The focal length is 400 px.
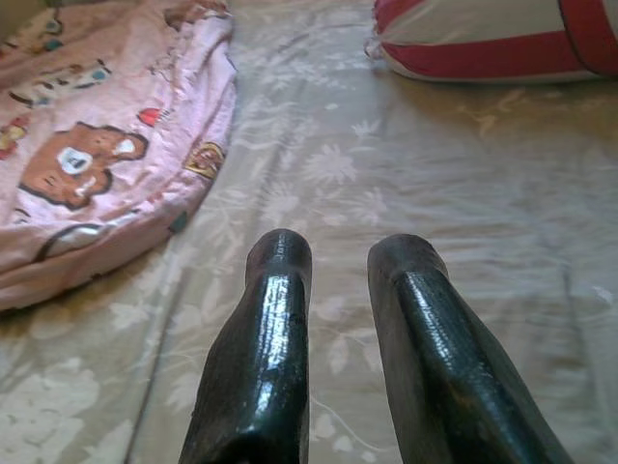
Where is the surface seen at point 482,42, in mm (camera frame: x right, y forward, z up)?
(260, 574, 287)

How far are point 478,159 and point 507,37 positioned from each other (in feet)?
0.62

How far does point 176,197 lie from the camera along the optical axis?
0.53 m

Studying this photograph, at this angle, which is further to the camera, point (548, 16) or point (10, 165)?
point (10, 165)

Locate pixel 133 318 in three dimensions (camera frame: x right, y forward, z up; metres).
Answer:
(-0.201, 0.442, -0.097)

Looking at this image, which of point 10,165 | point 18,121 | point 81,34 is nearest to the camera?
point 10,165

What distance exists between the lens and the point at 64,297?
472mm

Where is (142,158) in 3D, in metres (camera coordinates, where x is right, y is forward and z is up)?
(-0.267, 0.619, 0.121)

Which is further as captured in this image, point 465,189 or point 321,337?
point 465,189

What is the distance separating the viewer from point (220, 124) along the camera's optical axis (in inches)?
25.58

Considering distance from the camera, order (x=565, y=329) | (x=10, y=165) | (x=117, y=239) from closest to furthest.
(x=565, y=329)
(x=117, y=239)
(x=10, y=165)

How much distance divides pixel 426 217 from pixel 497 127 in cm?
22.2

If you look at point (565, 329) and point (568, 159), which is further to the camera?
point (568, 159)

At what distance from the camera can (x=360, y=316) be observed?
0.41 metres

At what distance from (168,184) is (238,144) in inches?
5.73

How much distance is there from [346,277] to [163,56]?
0.70 meters

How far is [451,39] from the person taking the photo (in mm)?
585

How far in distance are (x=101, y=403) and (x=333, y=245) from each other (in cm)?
29.7

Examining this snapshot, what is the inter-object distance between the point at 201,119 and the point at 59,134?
0.27 m

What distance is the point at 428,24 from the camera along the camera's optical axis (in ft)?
1.94

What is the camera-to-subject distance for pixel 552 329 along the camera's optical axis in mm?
369

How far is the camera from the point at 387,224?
1.604 ft

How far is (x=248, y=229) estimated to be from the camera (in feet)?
1.68
